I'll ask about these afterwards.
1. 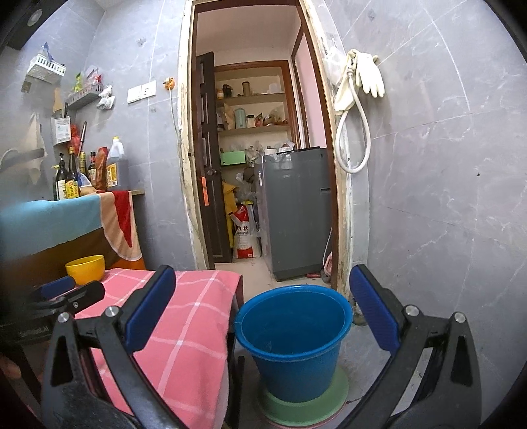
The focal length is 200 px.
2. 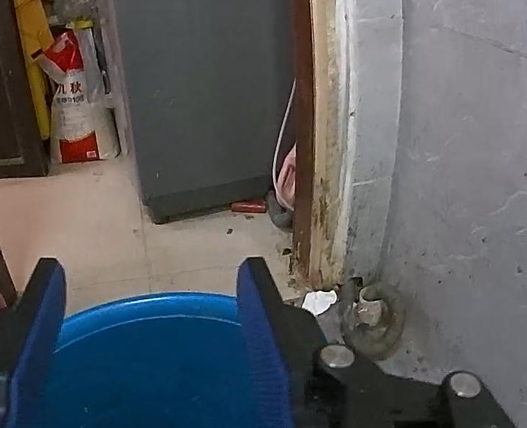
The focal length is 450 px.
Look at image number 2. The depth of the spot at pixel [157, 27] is 90.9 cm.
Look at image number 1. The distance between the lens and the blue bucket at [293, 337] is 54.0 cm.
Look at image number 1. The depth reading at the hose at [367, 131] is 69.9 cm.
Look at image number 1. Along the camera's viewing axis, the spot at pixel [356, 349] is 64.2 cm out.
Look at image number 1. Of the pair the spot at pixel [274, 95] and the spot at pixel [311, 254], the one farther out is the spot at pixel [274, 95].
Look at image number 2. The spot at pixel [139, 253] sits 108.1 cm from the camera.
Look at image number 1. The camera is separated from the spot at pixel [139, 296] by 7.3 cm.
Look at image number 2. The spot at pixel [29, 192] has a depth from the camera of 133.2 cm.
